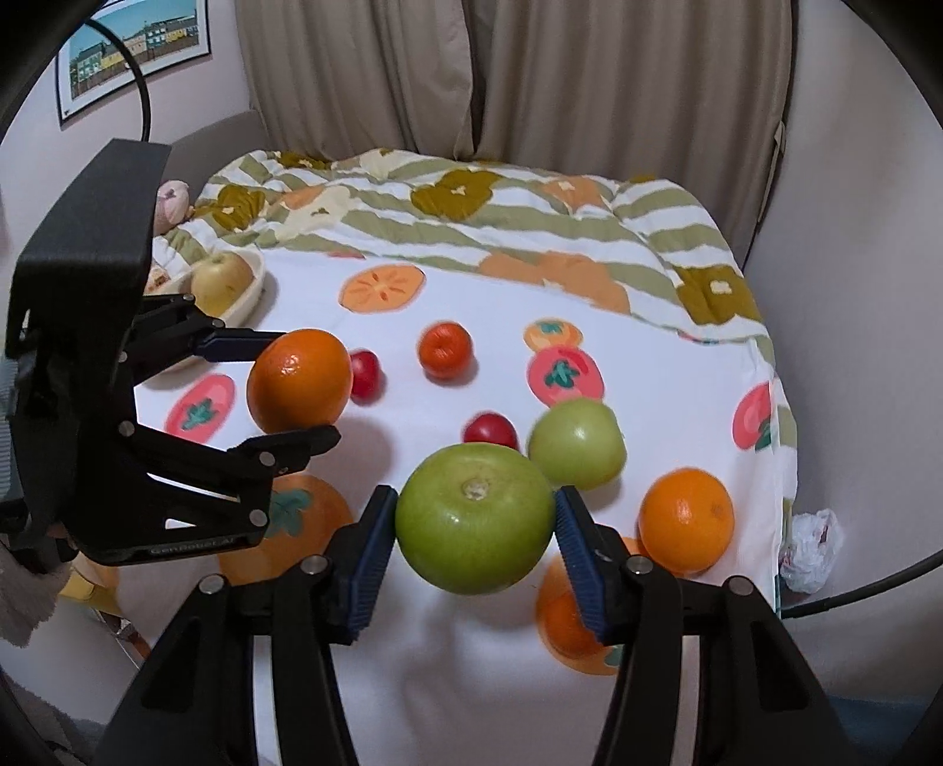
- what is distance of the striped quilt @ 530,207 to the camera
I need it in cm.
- 72.6 cm or so.
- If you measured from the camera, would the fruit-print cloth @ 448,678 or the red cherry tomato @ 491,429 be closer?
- The fruit-print cloth.
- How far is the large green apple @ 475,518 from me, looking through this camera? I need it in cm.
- The depth is 9.7 cm.
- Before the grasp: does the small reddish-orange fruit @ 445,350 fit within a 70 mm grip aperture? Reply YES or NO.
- YES
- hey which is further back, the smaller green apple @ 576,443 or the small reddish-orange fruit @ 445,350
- The small reddish-orange fruit.
